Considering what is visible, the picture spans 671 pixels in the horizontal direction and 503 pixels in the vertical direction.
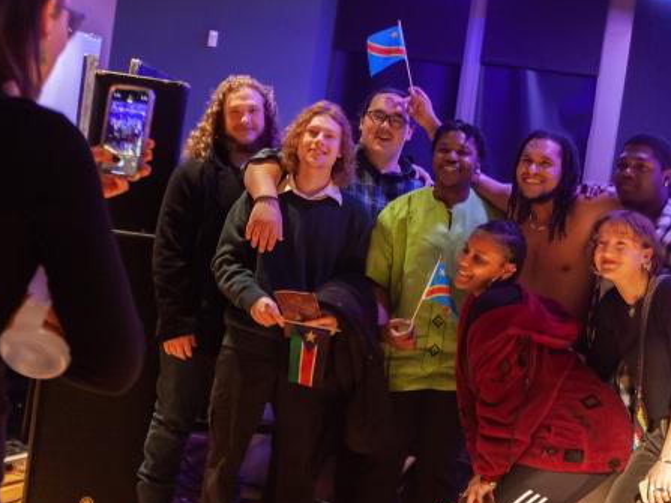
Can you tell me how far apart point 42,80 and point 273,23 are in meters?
6.96

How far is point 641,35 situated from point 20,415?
18.3 ft

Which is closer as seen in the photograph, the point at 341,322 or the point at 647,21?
the point at 341,322

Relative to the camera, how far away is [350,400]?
3572 mm

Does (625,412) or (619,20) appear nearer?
(625,412)

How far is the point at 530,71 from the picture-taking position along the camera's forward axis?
8268 mm

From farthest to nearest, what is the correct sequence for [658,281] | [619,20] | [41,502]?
1. [619,20]
2. [41,502]
3. [658,281]

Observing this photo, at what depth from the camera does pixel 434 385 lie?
3584 mm

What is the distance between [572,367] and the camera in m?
2.97

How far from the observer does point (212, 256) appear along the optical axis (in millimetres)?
3891

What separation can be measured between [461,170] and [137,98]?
5.93ft

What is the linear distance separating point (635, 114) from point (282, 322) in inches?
215

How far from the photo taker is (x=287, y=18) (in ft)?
26.4

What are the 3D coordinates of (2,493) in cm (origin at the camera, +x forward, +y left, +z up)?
(423, 133, -97)

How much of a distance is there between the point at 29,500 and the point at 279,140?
5.51ft

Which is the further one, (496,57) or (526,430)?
(496,57)

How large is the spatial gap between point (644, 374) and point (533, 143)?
952 millimetres

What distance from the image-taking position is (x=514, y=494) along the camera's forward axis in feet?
9.41

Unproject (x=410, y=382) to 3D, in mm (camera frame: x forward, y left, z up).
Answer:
(3592, -260, -451)

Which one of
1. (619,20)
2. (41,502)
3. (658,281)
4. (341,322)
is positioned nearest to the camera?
(658,281)

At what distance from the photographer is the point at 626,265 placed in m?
2.89

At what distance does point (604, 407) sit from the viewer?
2.92 m

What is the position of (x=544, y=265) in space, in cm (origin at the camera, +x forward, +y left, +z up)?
(347, -70, -5)
